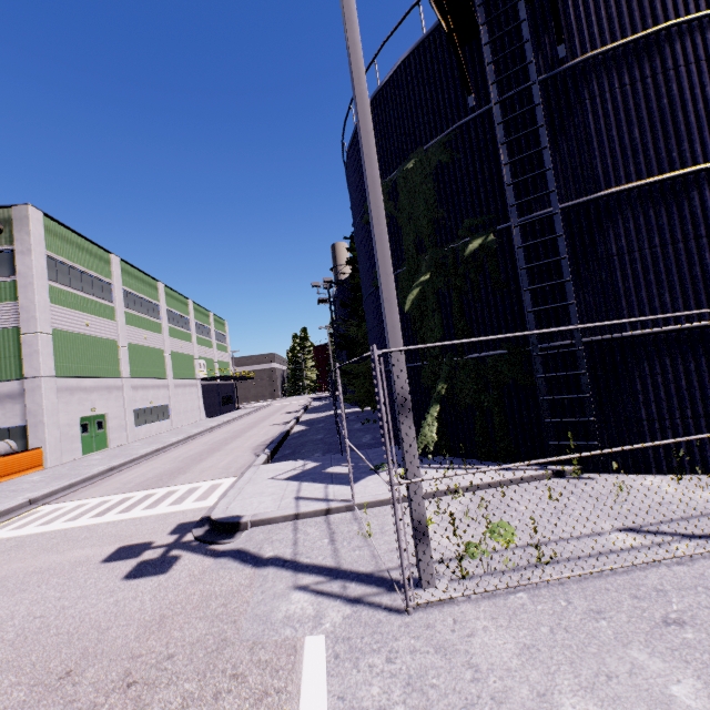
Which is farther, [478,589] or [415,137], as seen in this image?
[415,137]

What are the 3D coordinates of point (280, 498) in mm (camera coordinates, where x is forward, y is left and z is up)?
(8547, 1803, -3459)

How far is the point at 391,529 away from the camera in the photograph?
6.41 meters

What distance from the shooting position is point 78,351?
23297 millimetres

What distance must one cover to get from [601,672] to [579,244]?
775 cm

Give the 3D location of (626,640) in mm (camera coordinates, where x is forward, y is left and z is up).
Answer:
(3373, -2577, -2714)

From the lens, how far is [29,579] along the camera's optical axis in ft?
21.5

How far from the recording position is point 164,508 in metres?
9.84

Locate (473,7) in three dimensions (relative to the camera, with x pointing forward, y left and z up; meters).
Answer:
(9.19, -3.06, 9.00)

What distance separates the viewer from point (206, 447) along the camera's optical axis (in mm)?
20516

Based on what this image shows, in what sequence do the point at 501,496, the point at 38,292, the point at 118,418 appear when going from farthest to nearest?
1. the point at 118,418
2. the point at 38,292
3. the point at 501,496

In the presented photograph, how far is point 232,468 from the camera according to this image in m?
13.9

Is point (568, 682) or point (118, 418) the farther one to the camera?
point (118, 418)

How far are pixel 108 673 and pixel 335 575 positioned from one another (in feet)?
9.12

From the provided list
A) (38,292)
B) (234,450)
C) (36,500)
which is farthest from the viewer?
(38,292)

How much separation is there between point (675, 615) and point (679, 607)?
0.16 metres

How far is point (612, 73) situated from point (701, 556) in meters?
9.29

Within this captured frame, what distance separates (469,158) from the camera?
938 cm

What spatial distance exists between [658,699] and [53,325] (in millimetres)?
28125

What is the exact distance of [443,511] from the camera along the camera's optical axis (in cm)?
641

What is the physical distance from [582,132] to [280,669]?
432 inches

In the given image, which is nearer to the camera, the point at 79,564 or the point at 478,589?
the point at 478,589

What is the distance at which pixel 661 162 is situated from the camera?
7363 mm
